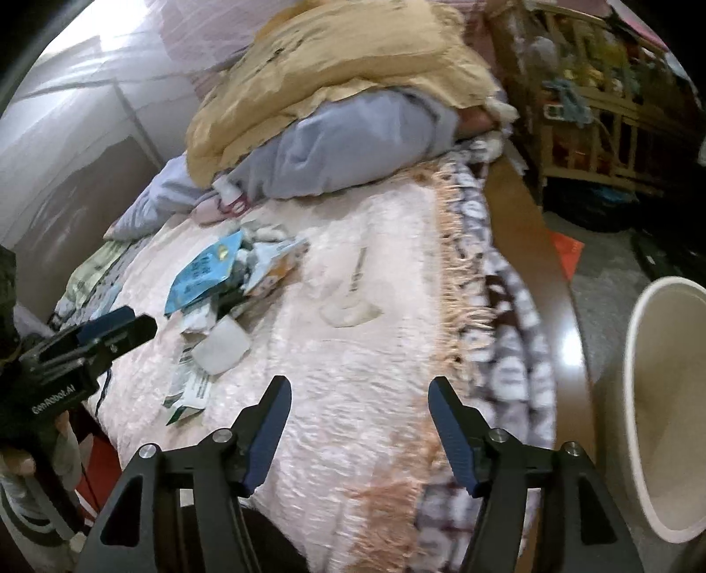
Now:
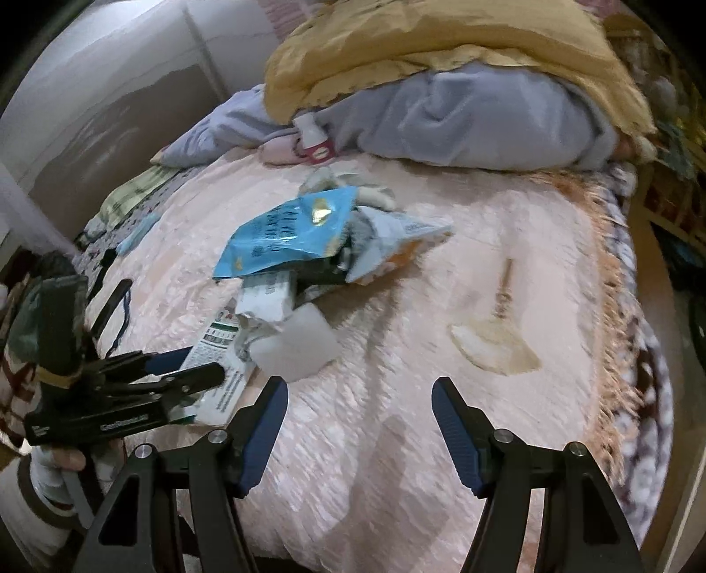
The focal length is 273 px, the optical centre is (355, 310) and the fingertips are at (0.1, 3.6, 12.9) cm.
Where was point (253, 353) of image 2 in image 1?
[194, 356]
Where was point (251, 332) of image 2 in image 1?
[192, 342]
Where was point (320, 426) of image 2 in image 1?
[241, 395]
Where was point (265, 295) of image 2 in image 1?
[196, 315]
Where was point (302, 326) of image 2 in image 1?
[221, 329]
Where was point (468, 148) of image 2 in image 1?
[329, 176]
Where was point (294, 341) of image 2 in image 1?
[219, 342]
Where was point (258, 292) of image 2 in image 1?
[193, 315]
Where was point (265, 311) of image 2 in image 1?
[196, 324]
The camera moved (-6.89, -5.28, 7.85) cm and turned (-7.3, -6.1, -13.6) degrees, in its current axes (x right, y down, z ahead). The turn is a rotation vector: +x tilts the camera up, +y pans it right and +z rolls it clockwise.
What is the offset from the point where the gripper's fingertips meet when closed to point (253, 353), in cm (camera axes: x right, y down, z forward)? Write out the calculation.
In image 1: (194, 356)
Lens distortion: significant, but it mostly cancels in the depth
Corrected for the turn = (194, 356) rotated by (7.3, 6.1, 13.6) degrees = (230, 286)
Disparity in y = 286 - 353 = -67 px
Pixels from centre = 286 - 310 = -24 px
Depth = (focal length * move down - pixels from centre * move ahead) / disparity = (273 * (-5.28) - (-24) * 7.85) / (-67) = (-1441.44 - (-188.4)) / (-67) = -1253.04 / (-67) = 18.7 cm
Right of the camera ≈ -7.4 cm
Down from the camera ≈ 3.1 cm
Offset = (right, down, depth) - fingertips = (-7.4, 3.1, 18.7) - (0.1, 3.6, 12.9) = (-7.5, -0.5, 5.8) cm
If I closed now, would that point be between the fingertips? no
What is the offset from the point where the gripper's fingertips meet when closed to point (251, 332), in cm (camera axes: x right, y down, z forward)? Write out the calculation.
In image 1: (192, 342)
Lens distortion: significant, but it mostly cancels in the depth
Corrected for the turn = (192, 342) rotated by (7.3, 6.1, 13.6) degrees = (230, 273)
Disparity in y = 273 - 332 = -59 px
Pixels from centre = 273 - 310 = -37 px
Depth = (focal length * move down - pixels from centre * move ahead) / disparity = (273 * (-5.28) - (-37) * 7.85) / (-59) = (-1441.44 - (-290.45)) / (-59) = -1150.99 / (-59) = 19.5 cm
Right of the camera ≈ -7.8 cm
Down from the camera ≈ 1.6 cm
Offset = (right, down, depth) - fingertips = (-7.8, 1.6, 19.5) - (0.1, 3.6, 12.9) = (-7.9, -2.0, 6.6) cm
If I closed now, would that point be between the fingertips? no
